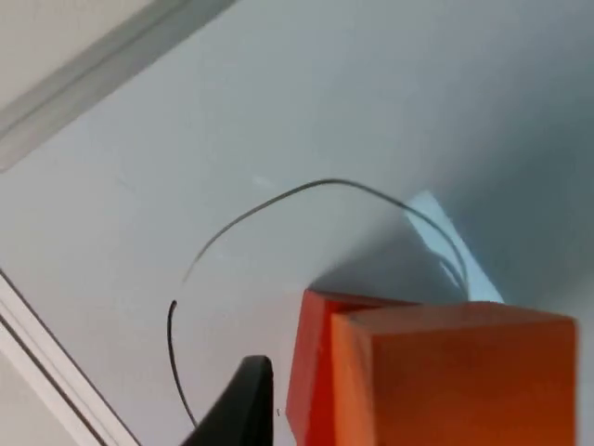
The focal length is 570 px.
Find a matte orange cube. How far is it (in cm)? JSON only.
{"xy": [473, 373], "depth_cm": 13.7}
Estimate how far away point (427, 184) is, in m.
0.24
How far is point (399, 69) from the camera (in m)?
0.24
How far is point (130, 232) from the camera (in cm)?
22.4
